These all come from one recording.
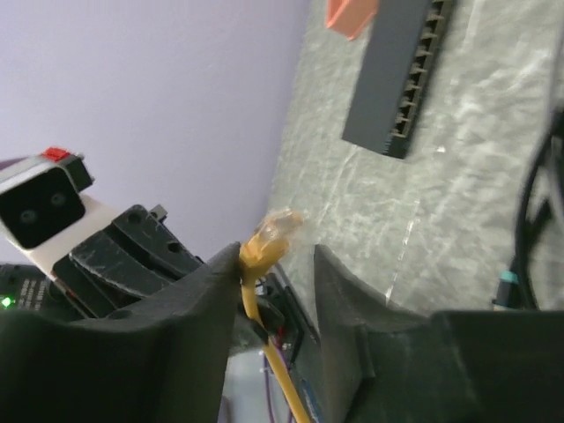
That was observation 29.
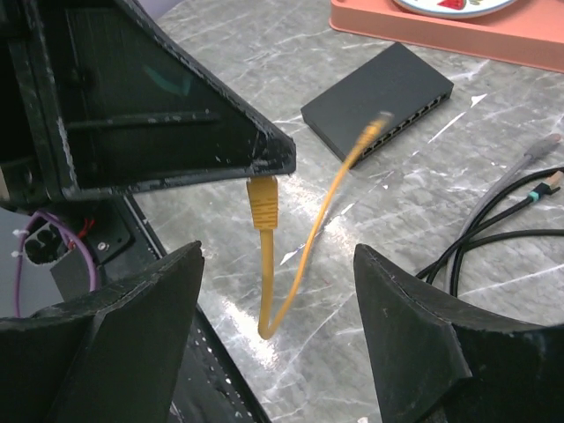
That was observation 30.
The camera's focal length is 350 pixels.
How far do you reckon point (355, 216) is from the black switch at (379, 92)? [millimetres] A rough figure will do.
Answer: Just about 158 mm.
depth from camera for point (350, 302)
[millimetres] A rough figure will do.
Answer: Somewhere near 364 mm.
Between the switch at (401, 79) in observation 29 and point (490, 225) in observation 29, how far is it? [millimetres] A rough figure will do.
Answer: Around 153 mm, point to point.
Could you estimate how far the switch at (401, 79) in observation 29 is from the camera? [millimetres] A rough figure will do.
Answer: Somewhere near 308 mm.
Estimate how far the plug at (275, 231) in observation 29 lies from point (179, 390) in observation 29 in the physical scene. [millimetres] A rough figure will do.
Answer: They're about 54 mm apart.
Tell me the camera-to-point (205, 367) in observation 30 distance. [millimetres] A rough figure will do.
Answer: I'd estimate 370 mm.
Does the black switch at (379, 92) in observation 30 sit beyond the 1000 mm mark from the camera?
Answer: Nope.
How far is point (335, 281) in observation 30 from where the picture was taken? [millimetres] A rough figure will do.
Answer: About 376 mm.
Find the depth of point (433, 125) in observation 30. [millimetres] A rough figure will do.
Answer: It's roughly 422 mm from the lens.
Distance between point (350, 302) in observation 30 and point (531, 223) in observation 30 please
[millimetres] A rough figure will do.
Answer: Looks like 205 mm.
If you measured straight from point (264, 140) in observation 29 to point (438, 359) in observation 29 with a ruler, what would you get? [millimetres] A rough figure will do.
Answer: They're about 782 mm apart.
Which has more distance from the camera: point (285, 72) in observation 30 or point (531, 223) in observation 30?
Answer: Point (285, 72) in observation 30 lies farther out.
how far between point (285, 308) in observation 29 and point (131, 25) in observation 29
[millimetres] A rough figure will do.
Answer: Looks like 610 mm.
